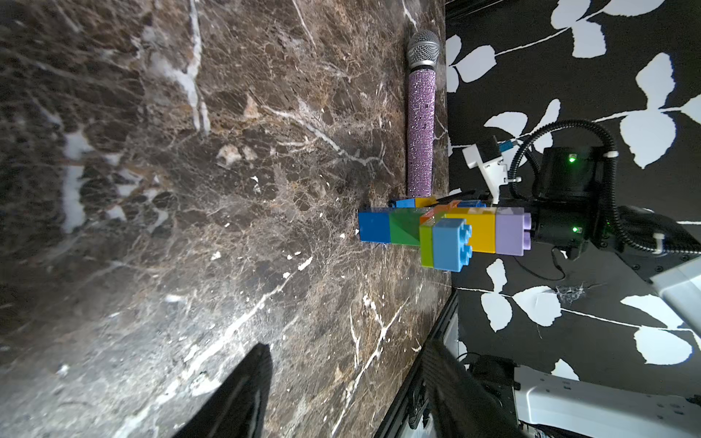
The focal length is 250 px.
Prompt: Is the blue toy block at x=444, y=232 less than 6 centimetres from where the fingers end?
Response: no

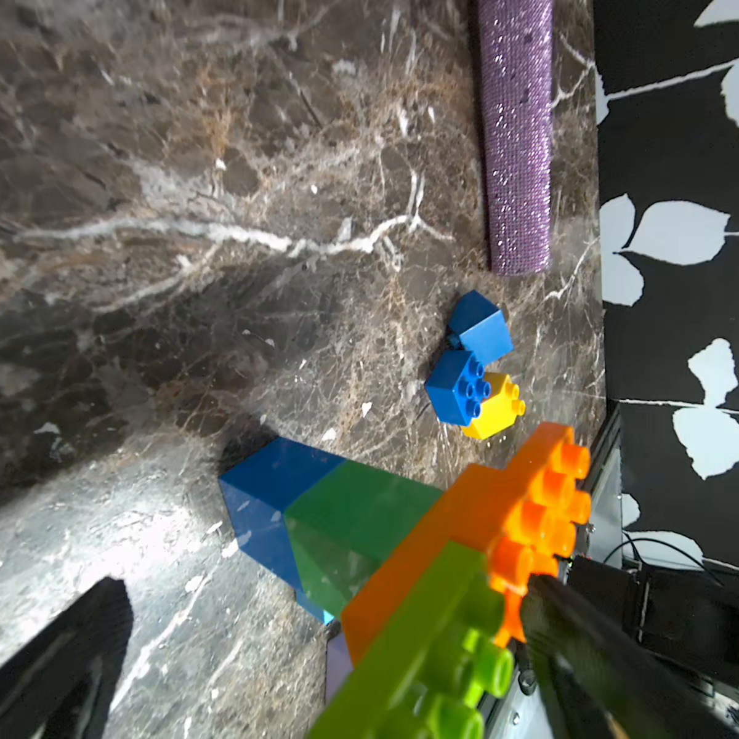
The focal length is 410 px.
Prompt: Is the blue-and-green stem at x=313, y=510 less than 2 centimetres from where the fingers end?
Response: no

